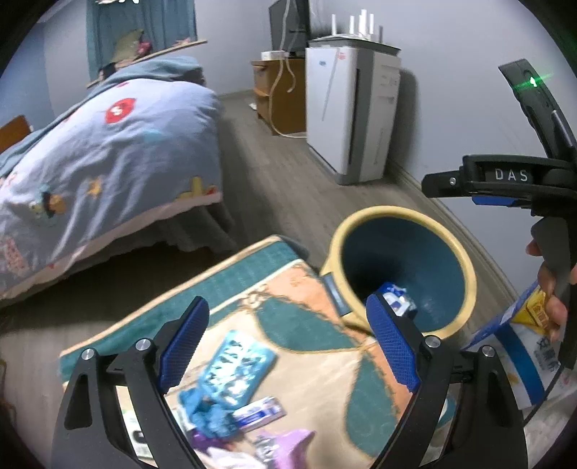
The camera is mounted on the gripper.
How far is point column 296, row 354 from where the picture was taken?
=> Roughly 25.0 centimetres.
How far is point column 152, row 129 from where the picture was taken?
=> Roughly 29.3 centimetres.
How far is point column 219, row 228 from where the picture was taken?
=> Roughly 54.6 centimetres.
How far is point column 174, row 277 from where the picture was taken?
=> Roughly 59.5 centimetres.
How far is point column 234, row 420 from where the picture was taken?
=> Roughly 18.3 centimetres.
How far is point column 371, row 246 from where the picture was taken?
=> Roughly 42.4 centimetres.
